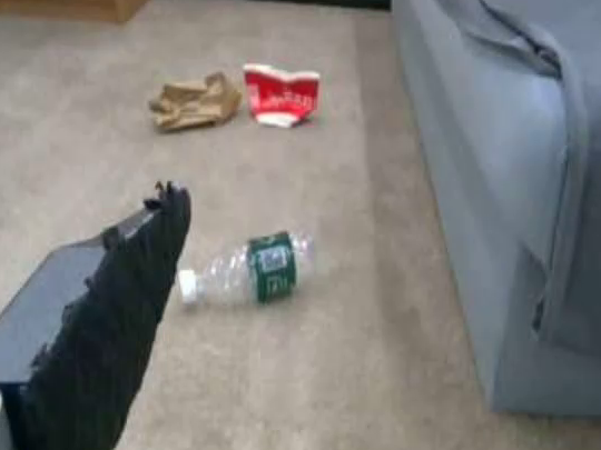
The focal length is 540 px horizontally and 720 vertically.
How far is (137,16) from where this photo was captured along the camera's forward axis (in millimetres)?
1715

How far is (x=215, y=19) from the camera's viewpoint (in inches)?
67.75

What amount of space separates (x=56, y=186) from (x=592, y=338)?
855mm

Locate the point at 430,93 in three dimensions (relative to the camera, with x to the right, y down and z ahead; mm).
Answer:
(235, -177, 946)

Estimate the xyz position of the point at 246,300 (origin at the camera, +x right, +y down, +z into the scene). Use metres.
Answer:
(-0.070, 0.077, 0.757)

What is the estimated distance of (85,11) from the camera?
1.642m

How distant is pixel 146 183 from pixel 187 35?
713mm

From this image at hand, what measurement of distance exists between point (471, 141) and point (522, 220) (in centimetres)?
14.5

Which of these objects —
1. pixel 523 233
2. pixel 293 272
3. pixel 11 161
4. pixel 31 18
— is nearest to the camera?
pixel 523 233

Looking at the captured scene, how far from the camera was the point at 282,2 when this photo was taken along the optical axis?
191.4cm

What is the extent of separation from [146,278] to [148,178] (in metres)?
0.937

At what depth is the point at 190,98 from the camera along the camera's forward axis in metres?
1.133

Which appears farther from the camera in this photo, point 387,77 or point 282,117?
point 387,77

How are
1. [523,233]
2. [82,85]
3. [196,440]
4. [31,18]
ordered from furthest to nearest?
[31,18] > [82,85] > [196,440] > [523,233]

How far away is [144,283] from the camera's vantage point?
9.7cm

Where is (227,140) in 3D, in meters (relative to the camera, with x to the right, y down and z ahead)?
(-0.141, -0.128, 1.111)

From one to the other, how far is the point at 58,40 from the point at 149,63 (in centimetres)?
28.0

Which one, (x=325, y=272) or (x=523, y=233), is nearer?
(x=523, y=233)

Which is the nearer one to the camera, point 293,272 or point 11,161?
point 293,272

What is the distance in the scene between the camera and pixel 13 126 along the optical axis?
113.0cm

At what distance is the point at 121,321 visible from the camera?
0.092 meters

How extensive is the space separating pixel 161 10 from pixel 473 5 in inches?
51.82

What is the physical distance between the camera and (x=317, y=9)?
1.864 meters
